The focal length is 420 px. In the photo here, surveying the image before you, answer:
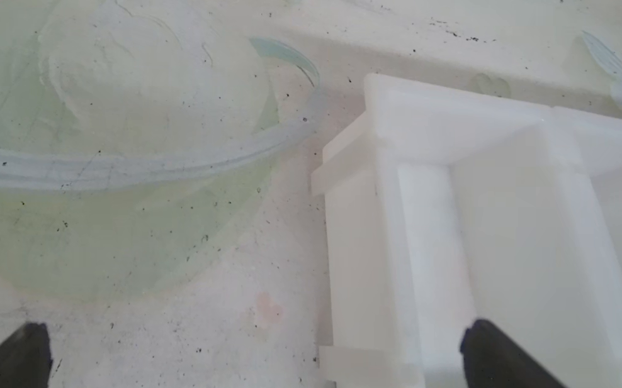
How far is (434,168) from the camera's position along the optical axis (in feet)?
1.019

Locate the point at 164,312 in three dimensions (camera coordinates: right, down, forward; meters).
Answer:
(-0.075, 0.054, 0.219)

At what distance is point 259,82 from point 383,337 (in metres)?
0.162

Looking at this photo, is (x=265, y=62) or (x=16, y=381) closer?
(x=16, y=381)

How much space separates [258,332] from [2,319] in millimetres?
121

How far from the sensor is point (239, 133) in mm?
259

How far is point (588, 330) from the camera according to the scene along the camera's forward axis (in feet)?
0.757

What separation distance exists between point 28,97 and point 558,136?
29.5cm

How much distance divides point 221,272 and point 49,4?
18.3 cm

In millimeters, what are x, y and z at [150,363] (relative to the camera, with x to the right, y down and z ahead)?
(-78, 74, 212)

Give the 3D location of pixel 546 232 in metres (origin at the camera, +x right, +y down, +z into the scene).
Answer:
(0.123, 0.016, 0.249)

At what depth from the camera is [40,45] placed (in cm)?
22.1

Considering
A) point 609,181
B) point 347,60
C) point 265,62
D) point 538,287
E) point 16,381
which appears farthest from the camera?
point 609,181

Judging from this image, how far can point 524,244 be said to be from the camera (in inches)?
10.29

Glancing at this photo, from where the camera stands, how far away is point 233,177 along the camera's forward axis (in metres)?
0.251

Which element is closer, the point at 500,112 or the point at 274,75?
the point at 500,112

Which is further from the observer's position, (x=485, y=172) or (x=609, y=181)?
(x=609, y=181)

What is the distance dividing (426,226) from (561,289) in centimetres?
7.8

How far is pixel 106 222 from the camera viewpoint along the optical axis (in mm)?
217

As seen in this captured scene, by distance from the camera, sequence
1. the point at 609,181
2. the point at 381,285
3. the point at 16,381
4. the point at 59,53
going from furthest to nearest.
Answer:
the point at 609,181
the point at 59,53
the point at 381,285
the point at 16,381

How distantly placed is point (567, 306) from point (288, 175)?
0.507 feet

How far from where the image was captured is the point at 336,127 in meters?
0.290

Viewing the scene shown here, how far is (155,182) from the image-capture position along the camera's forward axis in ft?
0.759
